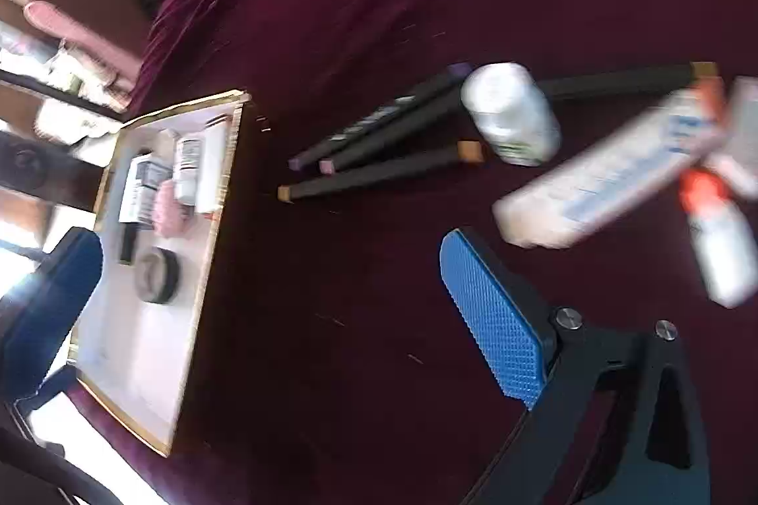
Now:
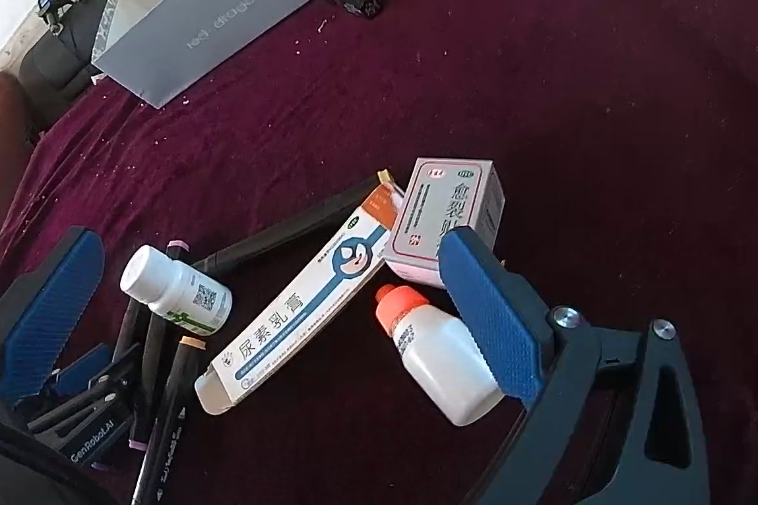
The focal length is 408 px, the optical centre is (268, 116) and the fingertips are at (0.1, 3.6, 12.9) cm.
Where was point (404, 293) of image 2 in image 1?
[714, 184]
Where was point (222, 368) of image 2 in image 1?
[548, 201]
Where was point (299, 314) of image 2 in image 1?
[636, 170]
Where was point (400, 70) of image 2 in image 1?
out of view
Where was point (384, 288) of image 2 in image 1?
[697, 172]
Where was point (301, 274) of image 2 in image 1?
[629, 131]
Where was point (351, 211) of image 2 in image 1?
[673, 89]
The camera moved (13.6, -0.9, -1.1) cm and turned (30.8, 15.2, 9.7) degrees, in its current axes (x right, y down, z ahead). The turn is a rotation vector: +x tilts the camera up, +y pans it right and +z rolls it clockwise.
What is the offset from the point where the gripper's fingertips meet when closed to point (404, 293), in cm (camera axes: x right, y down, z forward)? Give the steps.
In image 1: (714, 184)
Lens distortion: too large to triangulate
Depth ~ 14.3 cm
Right of the camera ~ 5.3 cm
Down from the camera ~ 7.0 cm
From the fingertips = (right, down, depth) - fingertips = (5.3, 7.0, 14.3) - (0.1, 3.6, 12.9) = (5.2, 3.4, 1.4) cm
Is that point where the fingertips would close? no
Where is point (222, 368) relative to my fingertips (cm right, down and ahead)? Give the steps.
In image 1: (548, 201)
Lens distortion: too large to triangulate
Depth ~ 16.8 cm
Right of the camera ~ -2.2 cm
Down from the camera ~ 12.1 cm
From the fingertips = (right, down, depth) - fingertips = (-2.2, 12.1, 16.8) - (0.1, 3.6, 12.9) = (-2.3, 8.5, 3.9) cm
Is that point where the fingertips would close? no
